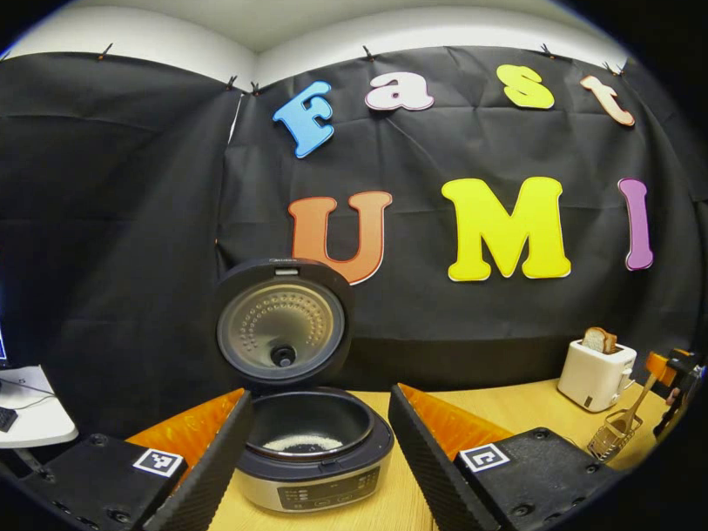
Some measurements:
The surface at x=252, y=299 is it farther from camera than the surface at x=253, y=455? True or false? true
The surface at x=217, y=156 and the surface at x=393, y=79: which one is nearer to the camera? surface at x=393, y=79
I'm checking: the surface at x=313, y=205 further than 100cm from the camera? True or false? false
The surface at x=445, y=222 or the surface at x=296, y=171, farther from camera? surface at x=296, y=171
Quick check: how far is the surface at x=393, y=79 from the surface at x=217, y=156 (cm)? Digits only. 71.1
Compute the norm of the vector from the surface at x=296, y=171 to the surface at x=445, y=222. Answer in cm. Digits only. 51.5
